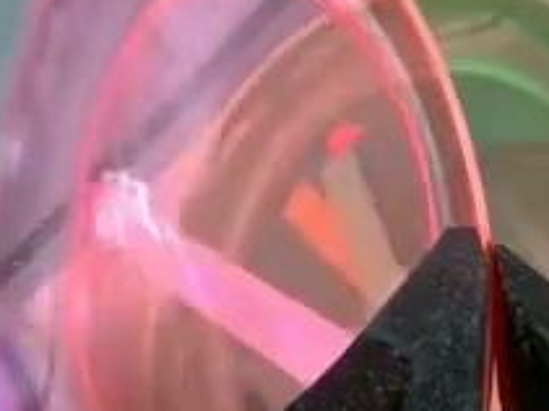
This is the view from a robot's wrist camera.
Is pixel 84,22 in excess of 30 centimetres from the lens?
no

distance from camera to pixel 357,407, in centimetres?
6.4 centimetres

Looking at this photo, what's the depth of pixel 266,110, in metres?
0.159 metres

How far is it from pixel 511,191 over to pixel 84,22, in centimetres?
10.4 centimetres

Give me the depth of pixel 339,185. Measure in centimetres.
14.7 centimetres

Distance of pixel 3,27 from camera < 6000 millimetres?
yes

